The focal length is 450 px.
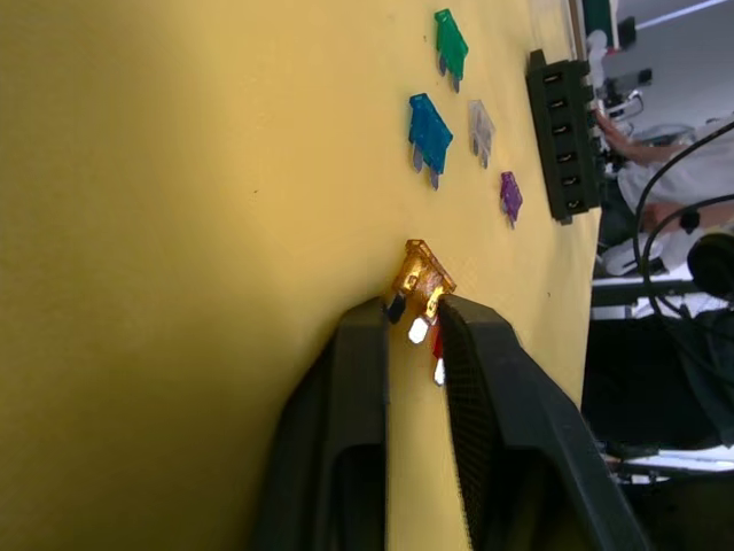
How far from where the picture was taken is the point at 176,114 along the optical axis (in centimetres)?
6.1

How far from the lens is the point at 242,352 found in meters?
0.064

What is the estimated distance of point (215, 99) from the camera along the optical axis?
0.220ft

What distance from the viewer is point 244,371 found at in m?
0.065

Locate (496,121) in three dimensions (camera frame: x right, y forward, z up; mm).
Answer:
(58, 197, 67)

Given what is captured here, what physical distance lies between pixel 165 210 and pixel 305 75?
0.141 feet

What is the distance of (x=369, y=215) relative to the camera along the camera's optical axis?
0.097 m

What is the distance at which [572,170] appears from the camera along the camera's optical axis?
26.4cm

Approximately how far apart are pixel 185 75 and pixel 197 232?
2.3cm

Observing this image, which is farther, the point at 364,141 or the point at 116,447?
the point at 364,141

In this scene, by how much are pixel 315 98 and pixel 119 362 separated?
2.36 inches

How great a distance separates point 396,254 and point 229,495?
61 millimetres

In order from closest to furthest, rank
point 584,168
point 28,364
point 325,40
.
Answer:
point 28,364 < point 325,40 < point 584,168

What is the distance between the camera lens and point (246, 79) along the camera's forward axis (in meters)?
0.073

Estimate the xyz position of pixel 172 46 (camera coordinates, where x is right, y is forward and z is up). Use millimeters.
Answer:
(-27, 63, 32)

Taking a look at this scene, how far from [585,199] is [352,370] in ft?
0.811

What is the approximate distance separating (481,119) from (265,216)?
0.125 m

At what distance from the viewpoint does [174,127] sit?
6.1cm

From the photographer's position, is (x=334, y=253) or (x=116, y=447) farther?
(x=334, y=253)

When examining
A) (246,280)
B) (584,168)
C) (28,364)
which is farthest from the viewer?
(584,168)

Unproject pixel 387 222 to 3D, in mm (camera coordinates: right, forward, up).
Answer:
(5, 103, 12)

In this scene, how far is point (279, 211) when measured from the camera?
75 millimetres
